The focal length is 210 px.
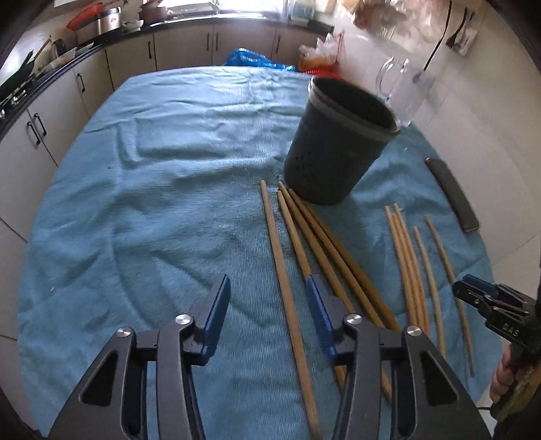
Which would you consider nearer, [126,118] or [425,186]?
[126,118]

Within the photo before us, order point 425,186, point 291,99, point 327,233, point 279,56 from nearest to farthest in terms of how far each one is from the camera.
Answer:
point 327,233 < point 425,186 < point 291,99 < point 279,56

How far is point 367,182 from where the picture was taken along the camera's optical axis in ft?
0.759

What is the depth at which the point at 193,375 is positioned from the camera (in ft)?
0.360

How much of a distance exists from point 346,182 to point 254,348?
0.154m

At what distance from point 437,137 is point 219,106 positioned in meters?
0.610

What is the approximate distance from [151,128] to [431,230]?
0.396 metres

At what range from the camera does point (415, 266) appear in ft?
0.579

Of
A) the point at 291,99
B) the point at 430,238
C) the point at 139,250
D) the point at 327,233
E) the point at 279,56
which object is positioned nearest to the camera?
the point at 139,250

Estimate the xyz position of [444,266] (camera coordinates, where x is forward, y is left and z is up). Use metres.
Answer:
(0.192, -0.226, -0.052)

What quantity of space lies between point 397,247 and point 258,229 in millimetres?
147

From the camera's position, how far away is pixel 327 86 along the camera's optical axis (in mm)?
145

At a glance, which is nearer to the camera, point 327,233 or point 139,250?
point 139,250

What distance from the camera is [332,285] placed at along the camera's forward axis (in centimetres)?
15.7

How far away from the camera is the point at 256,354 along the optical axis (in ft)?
0.414

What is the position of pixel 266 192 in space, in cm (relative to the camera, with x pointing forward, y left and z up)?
(19.3, 0.2, 3.1)

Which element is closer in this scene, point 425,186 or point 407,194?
point 407,194

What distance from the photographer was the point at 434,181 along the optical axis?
0.278 m

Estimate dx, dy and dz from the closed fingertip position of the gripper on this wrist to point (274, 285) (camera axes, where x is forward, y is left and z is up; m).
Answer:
(0.024, -0.005, -0.011)

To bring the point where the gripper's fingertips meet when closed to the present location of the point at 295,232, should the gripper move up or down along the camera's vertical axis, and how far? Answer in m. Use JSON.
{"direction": "up", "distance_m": 0.029}

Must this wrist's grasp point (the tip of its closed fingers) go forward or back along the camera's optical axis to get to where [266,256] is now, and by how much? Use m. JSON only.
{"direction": "forward", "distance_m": 0.034}

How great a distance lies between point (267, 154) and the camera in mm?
223

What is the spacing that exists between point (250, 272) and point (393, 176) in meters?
0.236

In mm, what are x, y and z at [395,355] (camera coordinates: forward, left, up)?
(60, -51, -53)

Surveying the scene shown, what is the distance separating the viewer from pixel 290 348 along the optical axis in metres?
0.132

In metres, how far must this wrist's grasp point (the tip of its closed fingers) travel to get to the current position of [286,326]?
0.042

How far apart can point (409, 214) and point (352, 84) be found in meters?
0.171
